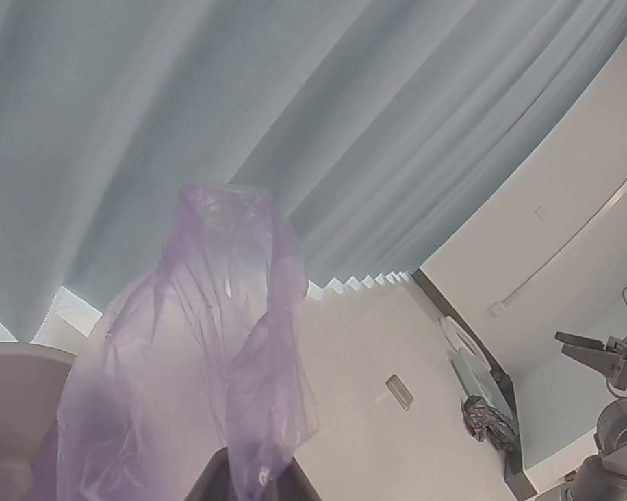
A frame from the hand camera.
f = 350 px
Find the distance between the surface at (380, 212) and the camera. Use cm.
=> Depth: 107.2 cm.
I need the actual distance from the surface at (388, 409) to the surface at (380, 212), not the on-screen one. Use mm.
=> Roughly 592 mm.
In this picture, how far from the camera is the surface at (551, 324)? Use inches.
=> 80.7 in from the camera.
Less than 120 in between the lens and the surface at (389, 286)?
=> Yes
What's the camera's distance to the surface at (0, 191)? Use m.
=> That's 0.288 m.
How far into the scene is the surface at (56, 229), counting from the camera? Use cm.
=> Around 31.2 cm.
